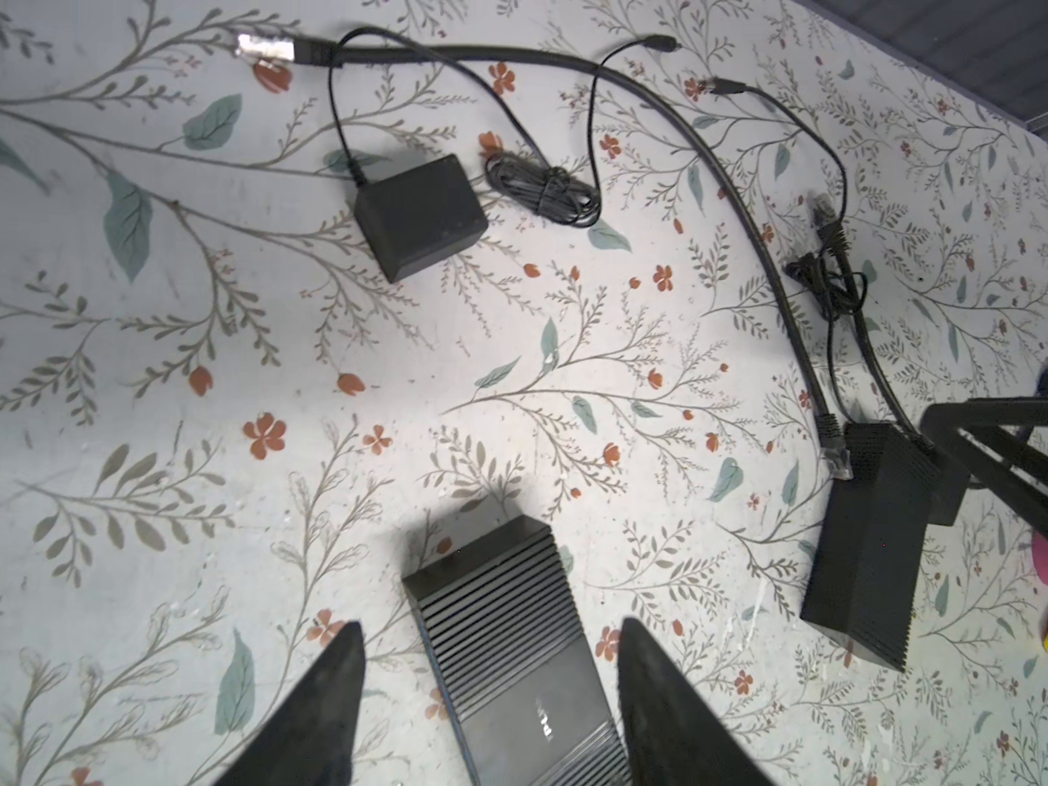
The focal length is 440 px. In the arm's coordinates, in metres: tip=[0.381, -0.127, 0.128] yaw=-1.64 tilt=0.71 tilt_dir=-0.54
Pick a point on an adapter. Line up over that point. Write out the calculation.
Adapter: pixel (418, 218)
Going straight down, the gripper lands at: (393, 554)
Error right in the image ~ 0.002 m
Error up in the image ~ 0.135 m
Image right, in the arm's axes = (cos(yaw), sin(yaw)) = (cos(-1.64), sin(-1.64)) = (-0.069, -0.998)
Image up, in the arm's axes = (-sin(yaw), cos(yaw)) = (0.998, -0.069)
Move = error right * image right + error up * image up = 0.002 * (-0.069, -0.998) + 0.135 * (0.998, -0.069) = (0.135, -0.011) m
New position = tip + move = (0.381, -0.127) + (0.135, -0.011) = (0.516, -0.138) m
Length of the move = sqrt(0.135**2 + (-0.011)**2) = 0.135 m
Lined up already (within 0.02 m)? 0.135 >= 0.02, so no
